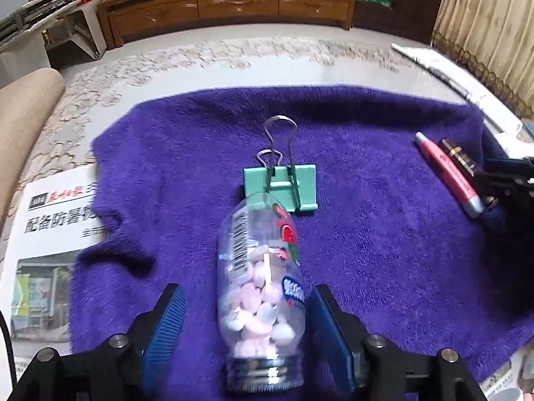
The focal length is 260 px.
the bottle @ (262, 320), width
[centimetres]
3.4 cm.
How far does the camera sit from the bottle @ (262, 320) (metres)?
0.089 m.
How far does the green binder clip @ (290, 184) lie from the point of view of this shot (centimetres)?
14.3 cm.
